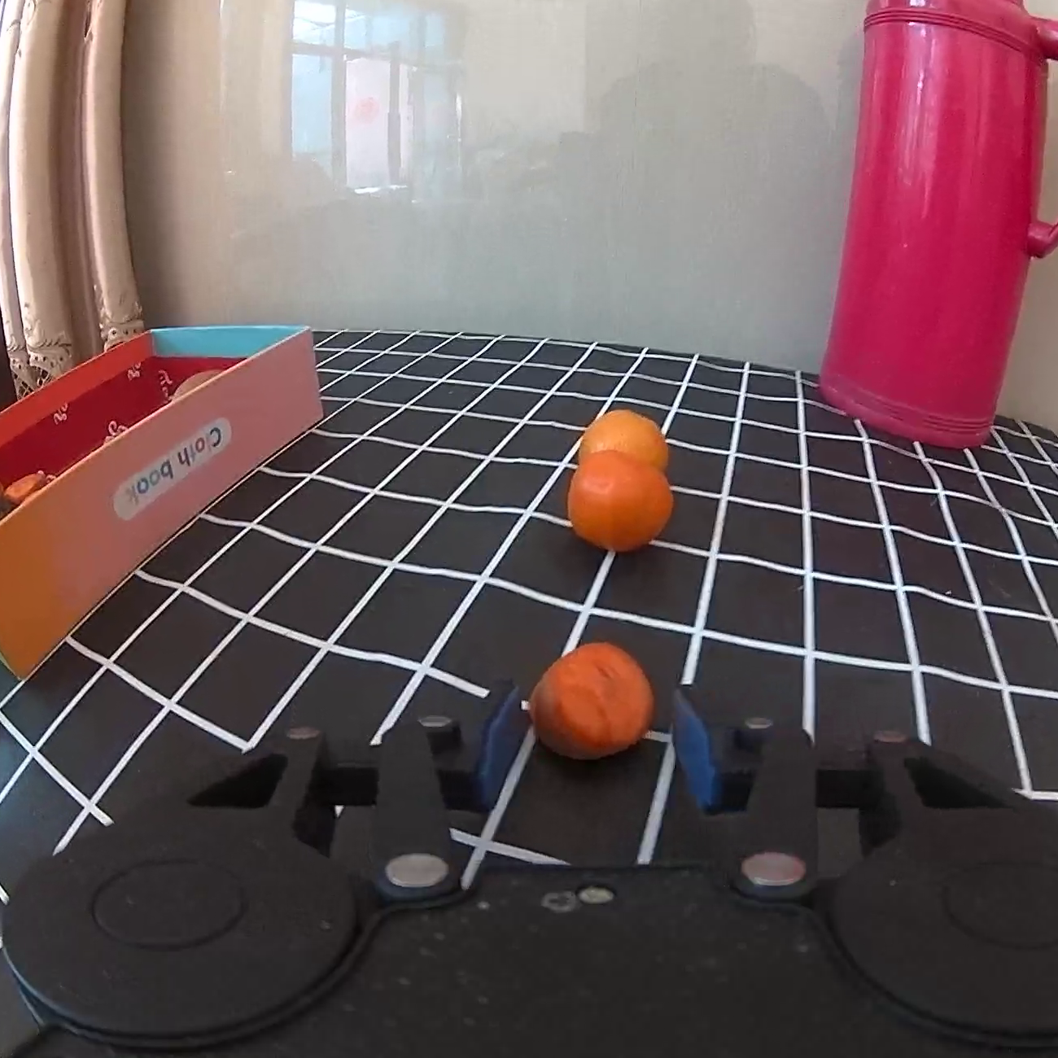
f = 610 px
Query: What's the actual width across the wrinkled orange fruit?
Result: Looks like 3.2 cm.
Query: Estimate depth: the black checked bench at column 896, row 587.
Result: About 21.8 cm from the camera.
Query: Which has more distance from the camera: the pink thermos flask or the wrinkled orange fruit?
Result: The pink thermos flask is the more distant one.
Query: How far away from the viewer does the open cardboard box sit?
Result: Roughly 21.2 cm.
